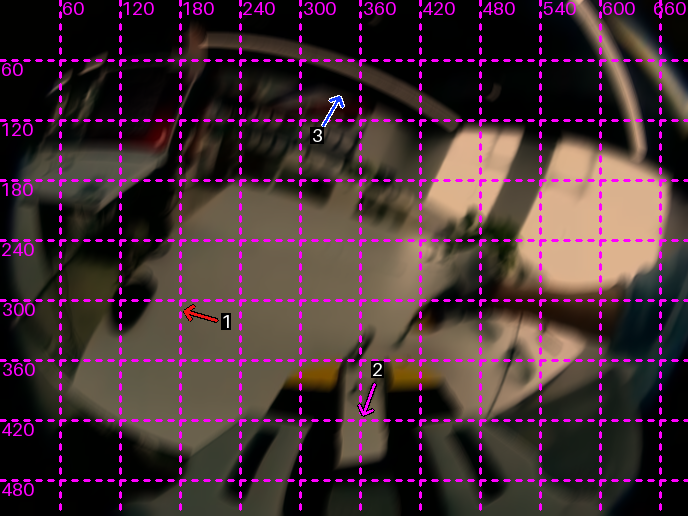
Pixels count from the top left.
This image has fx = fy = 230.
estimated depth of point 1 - 29 centimeters
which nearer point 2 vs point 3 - point 2
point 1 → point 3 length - 639 centimeters
